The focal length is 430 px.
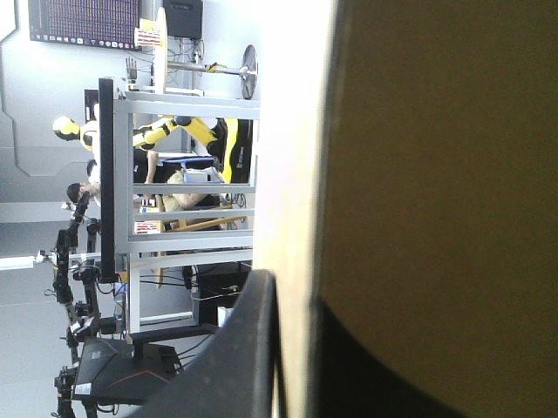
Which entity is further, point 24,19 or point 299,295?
point 24,19

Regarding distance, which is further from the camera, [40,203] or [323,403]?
[40,203]

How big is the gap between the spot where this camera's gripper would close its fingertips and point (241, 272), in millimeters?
2845

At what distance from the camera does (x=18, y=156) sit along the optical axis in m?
4.407

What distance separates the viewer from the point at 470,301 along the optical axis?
3.62 inches

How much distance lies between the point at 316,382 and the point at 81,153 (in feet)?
16.373

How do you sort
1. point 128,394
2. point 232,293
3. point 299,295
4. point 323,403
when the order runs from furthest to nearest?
1. point 232,293
2. point 128,394
3. point 299,295
4. point 323,403

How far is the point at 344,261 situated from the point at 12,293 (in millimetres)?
3990

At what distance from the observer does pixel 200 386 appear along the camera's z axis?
67 millimetres

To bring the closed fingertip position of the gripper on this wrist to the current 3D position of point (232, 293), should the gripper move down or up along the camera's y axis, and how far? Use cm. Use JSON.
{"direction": "down", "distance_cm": 66.1}

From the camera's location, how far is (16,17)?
4165 millimetres

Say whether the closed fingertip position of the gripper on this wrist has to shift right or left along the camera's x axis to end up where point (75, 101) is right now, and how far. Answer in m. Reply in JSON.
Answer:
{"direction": "left", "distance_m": 2.066}

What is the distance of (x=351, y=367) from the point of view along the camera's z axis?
0.071m

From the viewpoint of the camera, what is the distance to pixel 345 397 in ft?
0.204

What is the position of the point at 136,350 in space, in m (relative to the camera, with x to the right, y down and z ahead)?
(-0.551, 0.648, 1.724)

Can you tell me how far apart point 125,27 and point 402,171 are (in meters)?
4.982

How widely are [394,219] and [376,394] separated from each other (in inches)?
1.42

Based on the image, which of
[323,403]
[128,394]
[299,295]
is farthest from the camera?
[128,394]

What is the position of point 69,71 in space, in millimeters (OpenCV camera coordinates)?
(-2095, -1180, 4425)

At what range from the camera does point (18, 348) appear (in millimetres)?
3004

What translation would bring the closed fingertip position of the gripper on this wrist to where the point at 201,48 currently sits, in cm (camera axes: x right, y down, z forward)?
(-79.7, -154.0, 455.6)

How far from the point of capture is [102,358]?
1.648m

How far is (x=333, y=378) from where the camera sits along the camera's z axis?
0.222ft

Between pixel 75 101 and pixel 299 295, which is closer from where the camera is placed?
pixel 299 295

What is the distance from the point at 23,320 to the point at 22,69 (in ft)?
8.147

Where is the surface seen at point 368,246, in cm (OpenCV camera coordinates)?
(1.9, 1.2, 9.0)

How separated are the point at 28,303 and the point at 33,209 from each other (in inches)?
57.19
